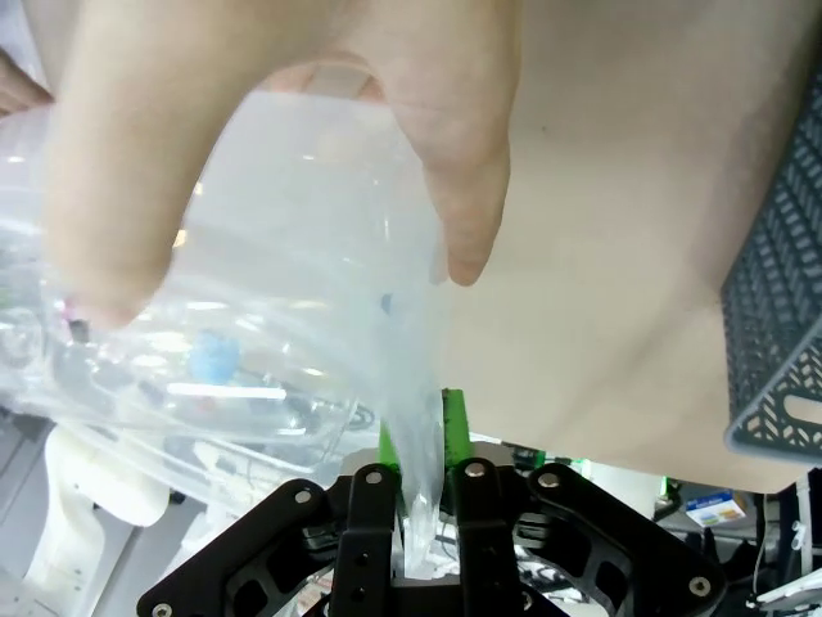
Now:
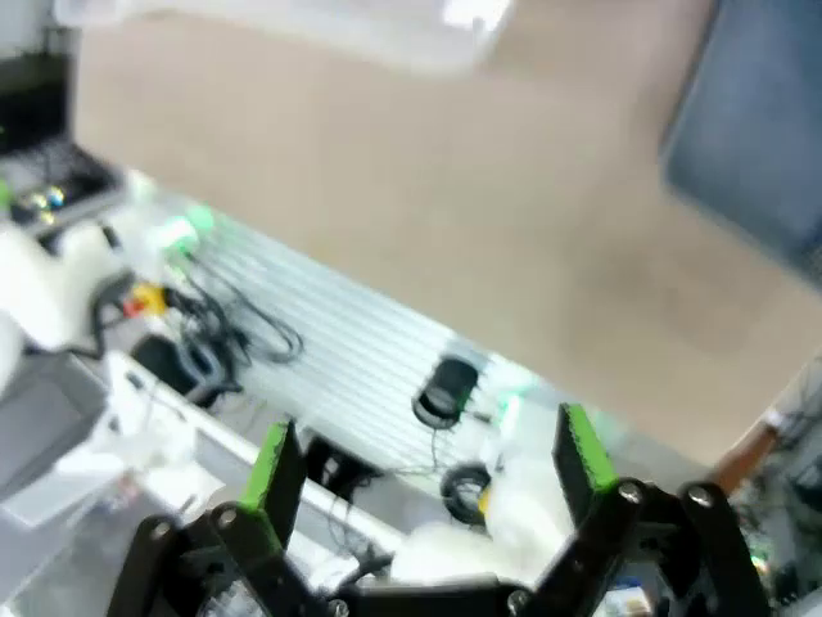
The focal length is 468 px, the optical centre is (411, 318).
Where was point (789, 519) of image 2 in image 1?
out of view
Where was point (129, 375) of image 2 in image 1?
[217, 460]
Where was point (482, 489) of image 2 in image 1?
hidden
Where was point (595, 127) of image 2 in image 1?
[647, 290]
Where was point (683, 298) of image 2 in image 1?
hidden
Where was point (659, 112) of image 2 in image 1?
[725, 264]
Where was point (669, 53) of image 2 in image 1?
[742, 195]
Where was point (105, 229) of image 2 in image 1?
[145, 391]
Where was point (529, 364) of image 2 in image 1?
[598, 460]
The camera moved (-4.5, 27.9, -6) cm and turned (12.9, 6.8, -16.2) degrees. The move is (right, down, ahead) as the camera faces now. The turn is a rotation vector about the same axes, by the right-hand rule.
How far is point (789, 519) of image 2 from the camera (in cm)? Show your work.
Same point in image 1: out of view, so can't triangulate
Depth by eye ≈ 109.1 cm
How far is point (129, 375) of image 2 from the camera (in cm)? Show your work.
Same point in image 1: (217, 460)
Lens distortion: too large to triangulate
Depth by eye ≈ 99.2 cm
